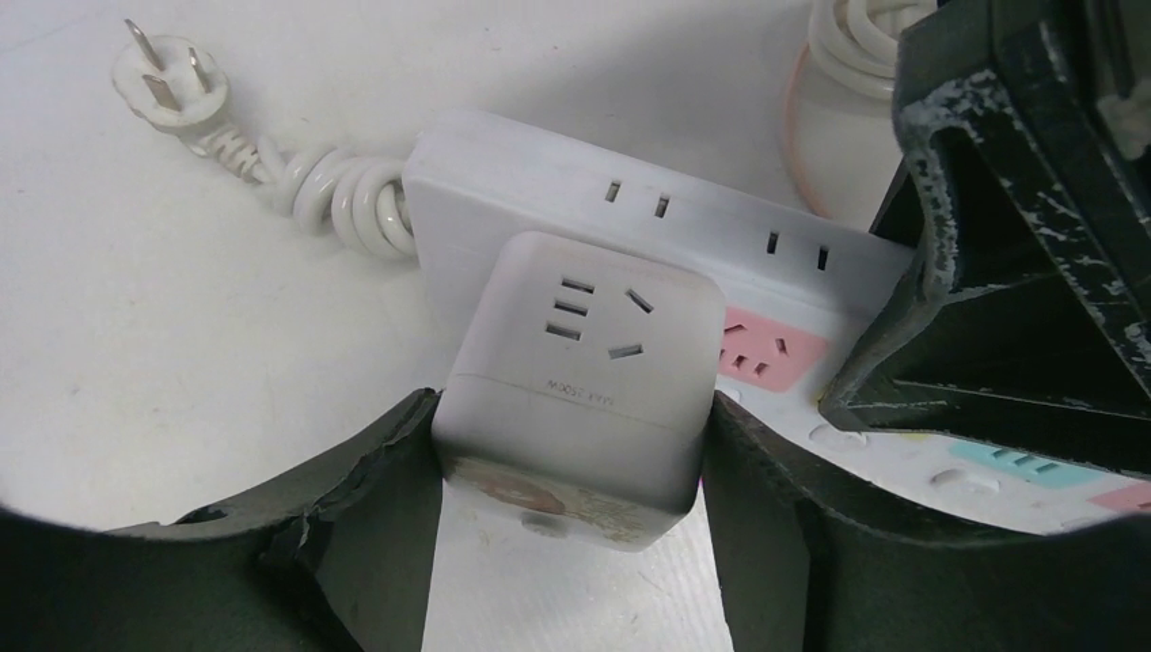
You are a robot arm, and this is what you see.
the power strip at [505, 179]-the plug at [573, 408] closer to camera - the plug
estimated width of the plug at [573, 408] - 0.06 m
